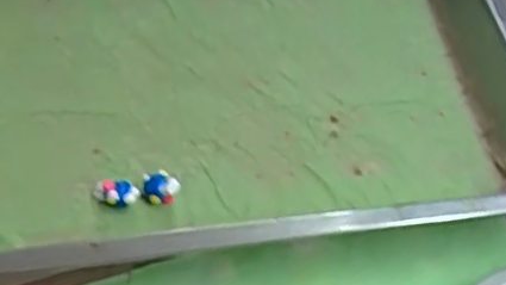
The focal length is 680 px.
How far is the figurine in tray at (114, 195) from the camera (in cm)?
35.5
